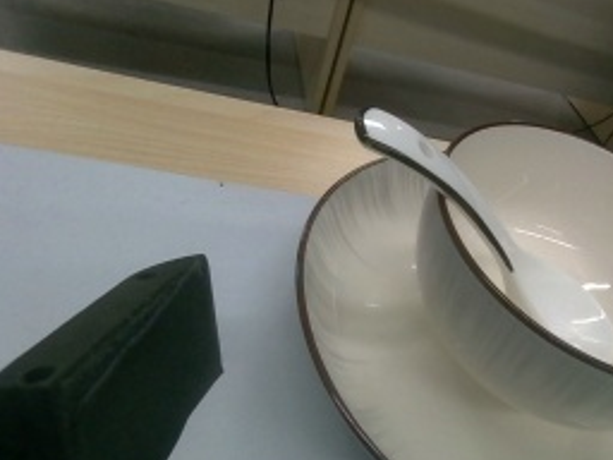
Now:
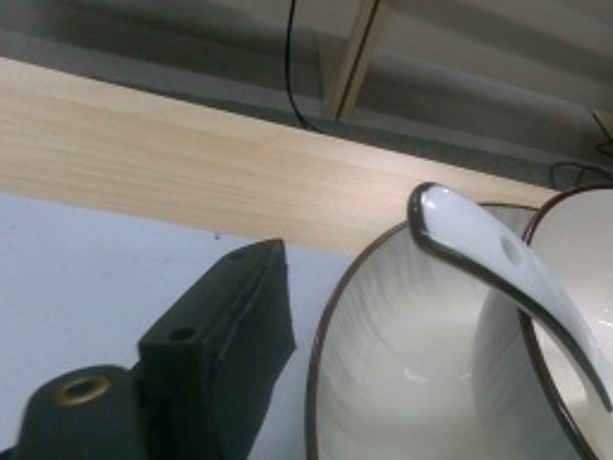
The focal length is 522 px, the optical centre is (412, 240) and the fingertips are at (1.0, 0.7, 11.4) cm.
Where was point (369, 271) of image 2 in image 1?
[341, 196]
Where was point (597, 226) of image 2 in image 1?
[507, 152]
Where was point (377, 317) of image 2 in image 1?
[349, 232]
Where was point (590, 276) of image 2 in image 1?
[506, 191]
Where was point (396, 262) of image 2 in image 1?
[362, 191]
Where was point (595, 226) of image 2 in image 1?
[505, 152]
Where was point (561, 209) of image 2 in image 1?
[477, 136]
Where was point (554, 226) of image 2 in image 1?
[470, 148]
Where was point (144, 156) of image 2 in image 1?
[156, 131]
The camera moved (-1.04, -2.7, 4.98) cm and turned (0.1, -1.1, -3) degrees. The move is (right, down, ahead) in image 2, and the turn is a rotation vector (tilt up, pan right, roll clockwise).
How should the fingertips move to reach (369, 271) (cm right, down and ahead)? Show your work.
Match in image 1: (341, 196)
Lens distortion: small
With the camera's turn undone = (341, 196) rotated by (-0.1, 1.1, 3) degrees = (354, 194)
Parallax in y = 194 - 271 = -77 px
Pixels from centre = 194 - 240 = -46 px
Depth = (focal length × move down - pixels from centre × move ahead) / parallax = (522 × (-2.7) - (-46) × 4.98) / (-77) = (-1409.4 - (-229.08)) / (-77) = -1180.32 / (-77) = 15.3 cm
Right of the camera = (x - centre x) × depth / focal length = (369 - 412) × 15.3 / 522 = -1.3 cm
Down from the camera = (y - centre y) × depth / focal length = (271 - 240) × 15.3 / 522 = 0.9 cm
Offset = (right, down, depth) - fingertips = (-1.3, 0.9, 15.3) - (1.0, 0.7, 11.4) = (-2.3, 0.2, 3.9) cm
If I closed now, would that point be between the fingertips? no
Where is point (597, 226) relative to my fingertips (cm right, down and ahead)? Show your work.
Match in image 1: (507, 152)
Lens distortion: small
With the camera's turn undone = (507, 152) rotated by (-0.1, 1.1, 3) degrees = (522, 158)
Parallax in x = 522 - 597 = -75 px
Pixels from centre = 522 - 412 = 110 px
Depth = (focal length × move right - pixels from centre × move ahead) / parallax = (522 × (-1.04) - 110 × 4.98) / (-75) = (-542.88 - 547.8) / (-75) = -1090.68 / (-75) = 14.5 cm
Right of the camera = (x - centre x) × depth / focal length = (597 - 412) × 14.5 / 522 = 5.1 cm
Down from the camera = (y - centre y) × depth / focal length = (226 - 240) × 14.5 / 522 = -0.4 cm
Offset = (right, down, depth) - fingertips = (5.1, -0.4, 14.5) - (1.0, 0.7, 11.4) = (4.1, -1.1, 3.1) cm
If I closed now, would that point be between the fingertips? no
